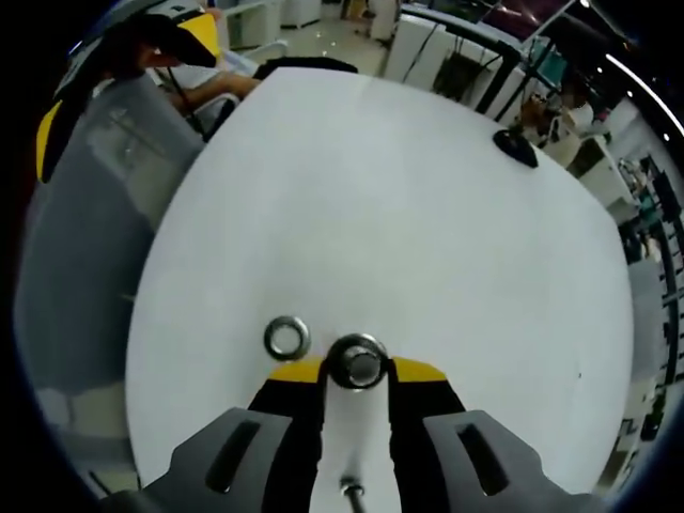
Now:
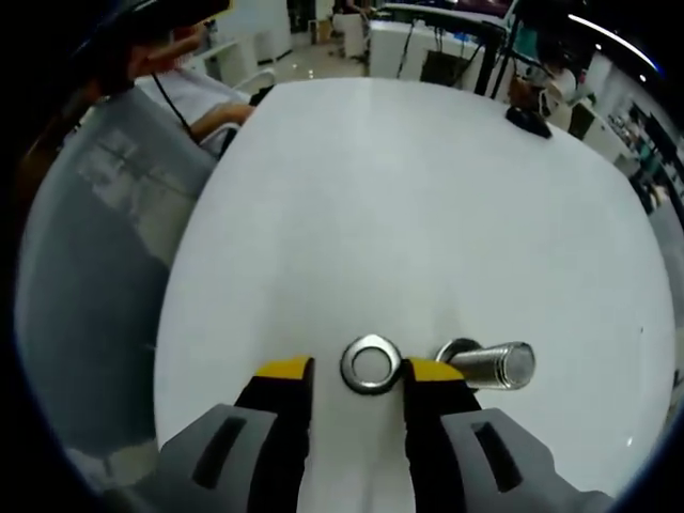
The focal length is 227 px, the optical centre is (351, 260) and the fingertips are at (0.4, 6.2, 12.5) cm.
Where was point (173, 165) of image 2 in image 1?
[165, 142]
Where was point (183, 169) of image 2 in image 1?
[173, 146]
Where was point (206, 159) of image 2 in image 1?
[195, 140]
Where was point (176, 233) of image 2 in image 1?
[164, 197]
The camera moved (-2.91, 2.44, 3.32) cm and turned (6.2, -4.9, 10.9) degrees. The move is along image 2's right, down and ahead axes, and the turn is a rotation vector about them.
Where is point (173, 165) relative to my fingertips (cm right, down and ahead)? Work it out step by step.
Same point in image 1: (165, 142)
Lens distortion: large, but it mostly cancels out here
Corrected for the turn = (165, 142) rotated by (-6.2, 4.9, -10.9) degrees = (187, 209)
Shift in y = 209 − 165 = 44 px
Pixels from centre = 209 − 260 = -51 px
Depth = (focal length × move down − pixels from centre × move ahead) ÷ shift = (227 × 2.44 − (-51) × 3.32) ÷ 44 = (553.88 − (-169.32)) ÷ 44 = 723.2 ÷ 44 = 16.4 cm
Right of the camera ≈ -18.3 cm
Down from the camera ≈ -9.8 cm
From the fingertips = (right, down, depth) − fingertips = (-18.3, -9.8, 16.4) − (0.4, 6.2, 12.5) = (-18.7, -16.0, 3.9) cm
Between the fingers? no
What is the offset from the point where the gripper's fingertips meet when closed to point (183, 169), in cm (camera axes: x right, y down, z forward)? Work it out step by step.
Same point in image 1: (173, 146)
Lens distortion: large, but it mostly cancels out here
Corrected for the turn = (173, 146) rotated by (-6.2, 4.9, -10.9) degrees = (194, 211)
Shift in y = 211 − 169 = 42 px
Pixels from centre = 211 − 260 = -49 px
Depth = (focal length × move down − pixels from centre × move ahead) ÷ shift = (227 × 2.44 − (-49) × 3.32) ÷ 42 = (553.88 − (-162.68)) ÷ 42 = 716.56 ÷ 42 = 17.1 cm
Right of the camera ≈ -17.2 cm
Down from the camera ≈ -9.4 cm
From the fingertips = (right, down, depth) − fingertips = (-17.2, -9.4, 17.1) − (0.4, 6.2, 12.5) = (-17.6, -15.6, 4.6) cm
Between the fingers? no
